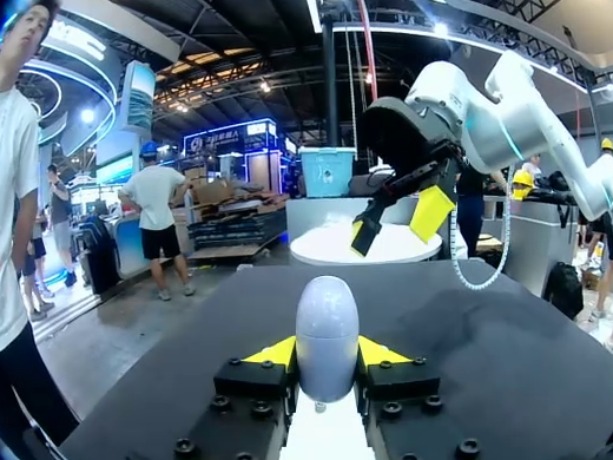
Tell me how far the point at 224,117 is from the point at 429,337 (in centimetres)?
649.3

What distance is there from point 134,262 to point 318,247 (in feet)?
8.819

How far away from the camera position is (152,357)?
26.4cm

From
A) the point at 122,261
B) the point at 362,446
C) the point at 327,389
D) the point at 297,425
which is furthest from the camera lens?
the point at 122,261

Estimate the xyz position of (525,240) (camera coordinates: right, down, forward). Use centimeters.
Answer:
(178.4, 5.0, 145.0)

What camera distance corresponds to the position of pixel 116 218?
2.310 metres

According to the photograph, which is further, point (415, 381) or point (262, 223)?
point (262, 223)

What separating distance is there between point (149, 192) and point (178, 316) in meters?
1.050

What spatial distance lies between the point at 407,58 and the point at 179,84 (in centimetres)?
545.9

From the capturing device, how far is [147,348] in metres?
1.268

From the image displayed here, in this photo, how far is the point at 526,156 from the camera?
24.9 centimetres

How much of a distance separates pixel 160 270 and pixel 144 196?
0.705 metres

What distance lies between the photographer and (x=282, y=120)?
5.716m

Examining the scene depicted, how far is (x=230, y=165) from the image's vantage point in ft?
15.597

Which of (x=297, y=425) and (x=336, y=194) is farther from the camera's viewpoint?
(x=336, y=194)

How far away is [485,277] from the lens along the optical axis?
0.441 meters

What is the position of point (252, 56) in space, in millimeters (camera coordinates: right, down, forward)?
(-1355, -4151, 4770)

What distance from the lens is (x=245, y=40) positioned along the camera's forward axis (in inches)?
165.62

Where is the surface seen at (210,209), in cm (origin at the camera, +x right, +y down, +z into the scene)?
(-127.0, -28.2, 310.7)

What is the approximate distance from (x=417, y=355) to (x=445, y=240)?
0.833 meters

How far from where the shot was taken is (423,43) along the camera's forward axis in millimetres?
3491

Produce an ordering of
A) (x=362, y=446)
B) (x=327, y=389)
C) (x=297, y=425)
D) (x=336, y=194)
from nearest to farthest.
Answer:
(x=327, y=389)
(x=362, y=446)
(x=297, y=425)
(x=336, y=194)
